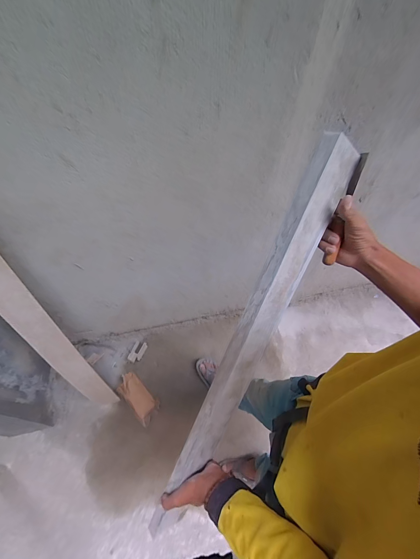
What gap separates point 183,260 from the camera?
3.154 ft

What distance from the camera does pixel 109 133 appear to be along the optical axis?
21.69 inches

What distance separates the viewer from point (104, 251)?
32.52 inches

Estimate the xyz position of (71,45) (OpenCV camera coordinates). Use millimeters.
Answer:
(-234, -394, 433)

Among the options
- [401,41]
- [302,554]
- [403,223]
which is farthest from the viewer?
[403,223]

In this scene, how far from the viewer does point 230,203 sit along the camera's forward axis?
0.79 meters

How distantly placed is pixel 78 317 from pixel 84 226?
0.51 m

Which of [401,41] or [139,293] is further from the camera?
[139,293]

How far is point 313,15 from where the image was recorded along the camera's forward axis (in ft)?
1.81

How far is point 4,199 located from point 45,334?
1.393 ft

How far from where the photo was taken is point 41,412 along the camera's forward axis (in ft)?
3.07

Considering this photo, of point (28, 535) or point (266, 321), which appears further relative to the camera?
point (28, 535)

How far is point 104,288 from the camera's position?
3.206ft

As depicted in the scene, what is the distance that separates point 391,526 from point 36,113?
2.537 ft

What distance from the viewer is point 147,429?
3.812 ft

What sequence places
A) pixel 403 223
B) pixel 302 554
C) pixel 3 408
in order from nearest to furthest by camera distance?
pixel 302 554 → pixel 3 408 → pixel 403 223

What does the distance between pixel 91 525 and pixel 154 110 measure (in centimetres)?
141.8

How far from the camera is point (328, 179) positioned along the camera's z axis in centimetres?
36.1

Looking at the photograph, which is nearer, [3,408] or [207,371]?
[3,408]

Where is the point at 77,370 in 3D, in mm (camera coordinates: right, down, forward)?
(-505, 347, 977)

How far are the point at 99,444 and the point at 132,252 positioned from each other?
2.673 ft

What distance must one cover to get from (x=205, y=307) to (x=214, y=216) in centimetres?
59.2

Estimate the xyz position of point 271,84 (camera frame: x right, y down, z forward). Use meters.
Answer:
(0.131, -0.418, 0.551)
